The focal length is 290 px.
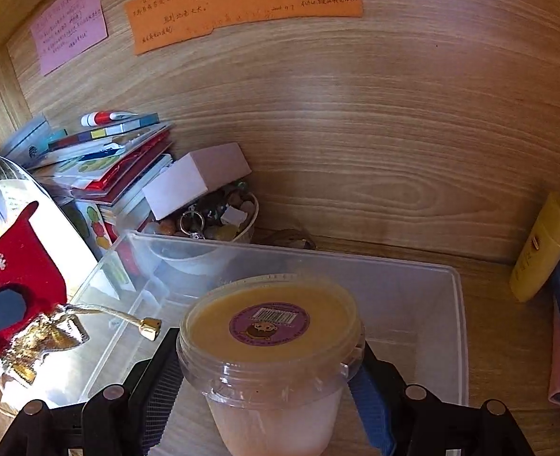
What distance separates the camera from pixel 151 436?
6.1 centimetres

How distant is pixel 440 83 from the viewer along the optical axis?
17.3 centimetres

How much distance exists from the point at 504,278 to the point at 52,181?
432 mm

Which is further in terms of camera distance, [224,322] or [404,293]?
[404,293]

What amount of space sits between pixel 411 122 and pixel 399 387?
19.5 centimetres

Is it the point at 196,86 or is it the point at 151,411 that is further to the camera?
the point at 196,86

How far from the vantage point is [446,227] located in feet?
0.803

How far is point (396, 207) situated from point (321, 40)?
0.515ft

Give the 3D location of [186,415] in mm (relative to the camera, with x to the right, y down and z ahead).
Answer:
(-67, 134, 170)

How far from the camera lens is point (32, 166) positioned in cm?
23.7

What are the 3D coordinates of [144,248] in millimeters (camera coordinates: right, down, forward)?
(-115, 15, 229)

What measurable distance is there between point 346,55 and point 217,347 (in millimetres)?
206

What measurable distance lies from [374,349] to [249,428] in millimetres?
146

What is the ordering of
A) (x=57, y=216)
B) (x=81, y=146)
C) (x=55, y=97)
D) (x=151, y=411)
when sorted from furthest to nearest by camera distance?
(x=55, y=97)
(x=81, y=146)
(x=57, y=216)
(x=151, y=411)

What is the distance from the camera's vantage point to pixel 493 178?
0.650 ft

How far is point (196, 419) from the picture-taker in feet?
0.551

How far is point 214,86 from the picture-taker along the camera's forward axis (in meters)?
0.234

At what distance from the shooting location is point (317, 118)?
0.227m

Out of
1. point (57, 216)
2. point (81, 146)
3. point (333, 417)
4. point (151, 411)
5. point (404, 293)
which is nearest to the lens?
point (151, 411)

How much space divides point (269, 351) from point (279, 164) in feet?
0.683

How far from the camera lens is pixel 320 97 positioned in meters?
0.215

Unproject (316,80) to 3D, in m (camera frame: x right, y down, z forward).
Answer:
(0.029, -0.116, 0.207)

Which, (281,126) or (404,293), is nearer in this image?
(404,293)
